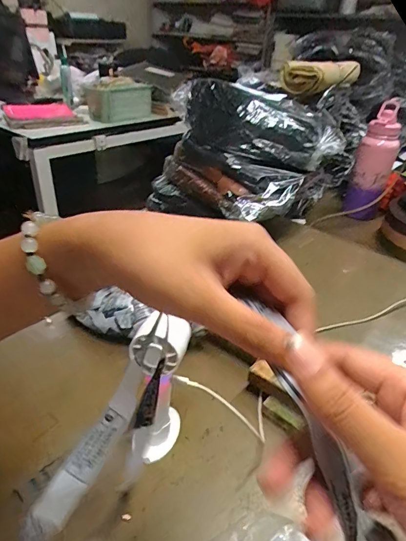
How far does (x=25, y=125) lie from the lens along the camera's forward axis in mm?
1579

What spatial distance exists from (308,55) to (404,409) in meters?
1.183

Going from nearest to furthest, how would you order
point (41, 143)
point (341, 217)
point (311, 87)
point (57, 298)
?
point (57, 298)
point (311, 87)
point (341, 217)
point (41, 143)

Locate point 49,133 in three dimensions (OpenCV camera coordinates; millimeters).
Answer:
(-643, -574, 1616)

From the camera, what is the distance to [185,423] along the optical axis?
45.4cm

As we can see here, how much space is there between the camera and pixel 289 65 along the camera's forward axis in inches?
31.94

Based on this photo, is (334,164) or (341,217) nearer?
(341,217)

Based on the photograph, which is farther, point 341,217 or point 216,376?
point 341,217

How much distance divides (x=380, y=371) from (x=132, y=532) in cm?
31.7

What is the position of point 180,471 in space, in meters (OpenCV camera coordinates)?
(-0.024, 0.213, 0.408)

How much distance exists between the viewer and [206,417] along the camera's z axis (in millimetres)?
461

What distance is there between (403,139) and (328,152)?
723 mm

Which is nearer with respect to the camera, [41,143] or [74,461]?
[74,461]

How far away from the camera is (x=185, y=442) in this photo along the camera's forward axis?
43.4cm

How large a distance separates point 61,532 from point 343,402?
0.186 metres

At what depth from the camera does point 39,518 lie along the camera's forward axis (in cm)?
22.1

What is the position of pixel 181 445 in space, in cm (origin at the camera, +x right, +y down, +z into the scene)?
(-2.4, 19.6, 43.1)

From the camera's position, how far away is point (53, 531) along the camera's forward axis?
22.2 cm

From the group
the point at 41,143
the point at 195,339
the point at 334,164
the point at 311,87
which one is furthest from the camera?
the point at 41,143

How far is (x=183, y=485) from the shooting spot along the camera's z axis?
39.9 centimetres

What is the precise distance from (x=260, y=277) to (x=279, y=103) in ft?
2.143

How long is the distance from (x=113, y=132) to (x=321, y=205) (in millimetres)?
962

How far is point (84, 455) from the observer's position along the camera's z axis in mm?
220
